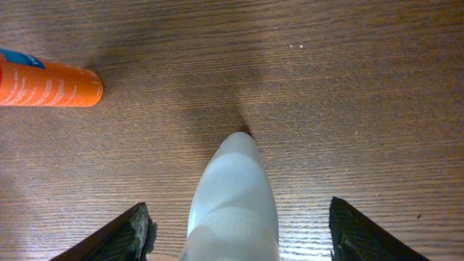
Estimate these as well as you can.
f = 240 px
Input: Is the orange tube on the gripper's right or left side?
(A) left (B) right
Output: A
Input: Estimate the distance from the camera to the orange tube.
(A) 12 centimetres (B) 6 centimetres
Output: A
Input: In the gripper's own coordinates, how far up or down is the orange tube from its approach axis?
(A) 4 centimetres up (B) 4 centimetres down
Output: A
